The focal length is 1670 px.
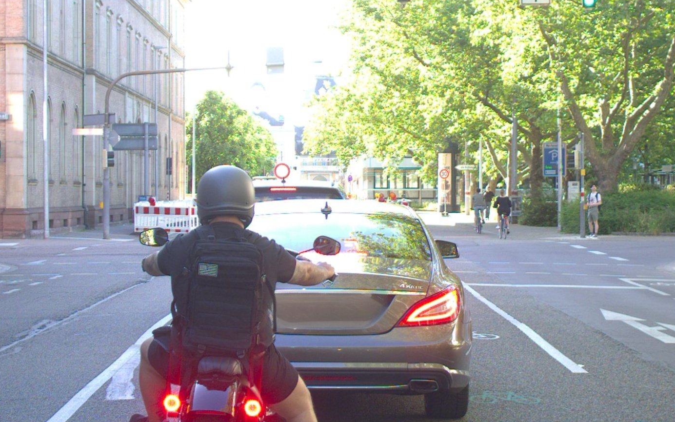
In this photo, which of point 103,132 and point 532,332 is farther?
point 103,132

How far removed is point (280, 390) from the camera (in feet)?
23.7

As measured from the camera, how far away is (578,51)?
199 feet

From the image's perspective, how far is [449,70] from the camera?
74.6 m

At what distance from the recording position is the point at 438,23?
255ft

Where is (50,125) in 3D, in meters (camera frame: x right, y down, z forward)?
(-9.11, -2.69, 53.08)

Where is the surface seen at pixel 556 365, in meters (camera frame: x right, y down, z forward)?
(1.92, 1.34, 14.64)

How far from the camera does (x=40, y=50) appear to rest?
166 ft

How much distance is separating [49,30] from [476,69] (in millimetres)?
24591

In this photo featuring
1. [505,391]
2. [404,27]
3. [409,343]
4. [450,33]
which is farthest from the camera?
[404,27]

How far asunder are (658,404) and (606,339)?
5.44 meters

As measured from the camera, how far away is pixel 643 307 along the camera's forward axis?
22359mm

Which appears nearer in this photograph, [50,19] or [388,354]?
[388,354]

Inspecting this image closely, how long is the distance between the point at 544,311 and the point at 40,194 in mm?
31671

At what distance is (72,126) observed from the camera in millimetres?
56664

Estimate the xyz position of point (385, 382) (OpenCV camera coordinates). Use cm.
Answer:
(28, 101, 987)

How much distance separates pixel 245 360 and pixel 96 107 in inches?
2212

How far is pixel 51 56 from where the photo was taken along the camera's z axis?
5281 centimetres

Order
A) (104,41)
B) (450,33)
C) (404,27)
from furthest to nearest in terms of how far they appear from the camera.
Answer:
(404,27) > (450,33) > (104,41)

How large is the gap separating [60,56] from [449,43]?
104 ft

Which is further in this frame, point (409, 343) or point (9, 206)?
point (9, 206)

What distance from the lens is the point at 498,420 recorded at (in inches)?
440

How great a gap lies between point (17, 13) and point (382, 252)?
41.4m
